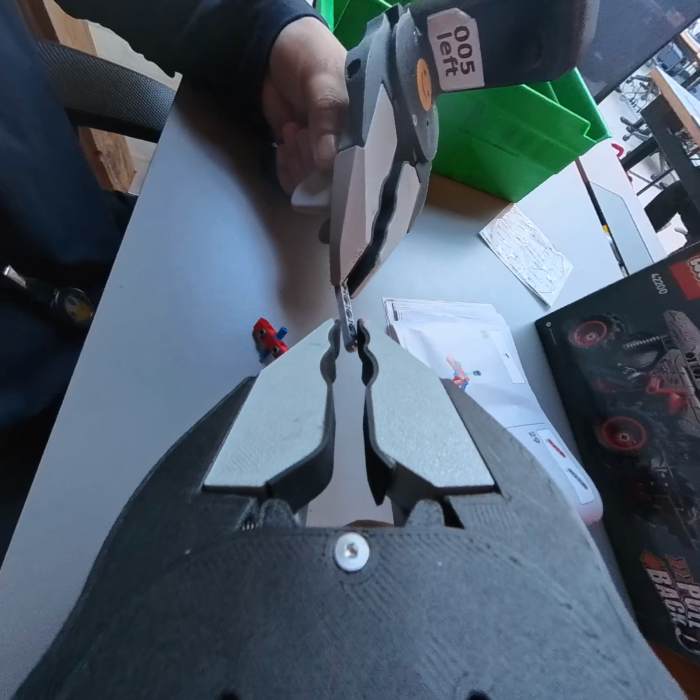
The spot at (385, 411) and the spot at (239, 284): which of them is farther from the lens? spot at (239, 284)
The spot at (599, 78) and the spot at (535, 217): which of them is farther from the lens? spot at (599, 78)
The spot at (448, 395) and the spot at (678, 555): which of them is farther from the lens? spot at (678, 555)
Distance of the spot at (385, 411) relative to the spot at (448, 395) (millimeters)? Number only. 21
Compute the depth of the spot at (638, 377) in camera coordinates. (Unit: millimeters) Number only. 226
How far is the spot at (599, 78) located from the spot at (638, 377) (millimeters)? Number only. 1463
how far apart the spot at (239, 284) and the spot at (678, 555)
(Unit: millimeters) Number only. 354
